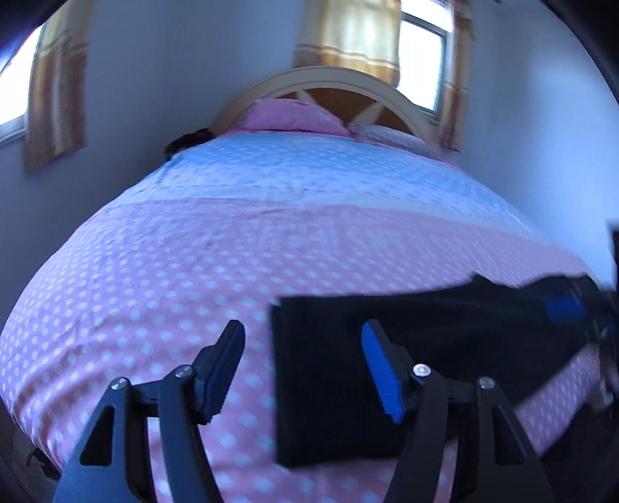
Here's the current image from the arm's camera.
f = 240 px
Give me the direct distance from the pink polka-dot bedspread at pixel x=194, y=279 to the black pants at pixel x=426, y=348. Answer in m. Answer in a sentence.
Measured in 3D, the distance from the pink polka-dot bedspread at pixel x=194, y=279 to the black pants at pixel x=426, y=348 is 0.217 m.
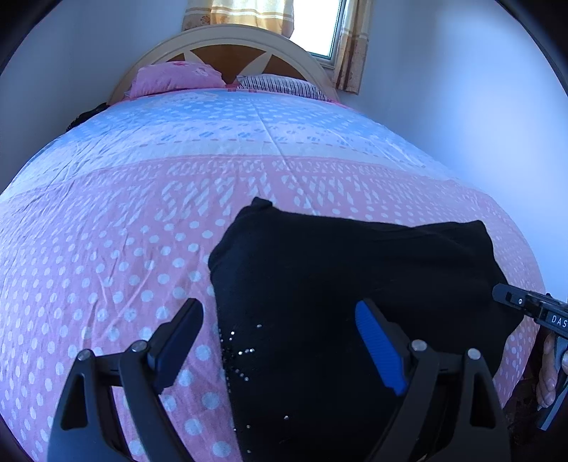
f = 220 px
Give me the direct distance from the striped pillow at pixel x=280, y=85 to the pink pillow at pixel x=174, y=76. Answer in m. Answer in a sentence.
Measured in 3D, the distance from the striped pillow at pixel x=280, y=85 to the pink pillow at pixel x=174, y=76 is 0.693 m.
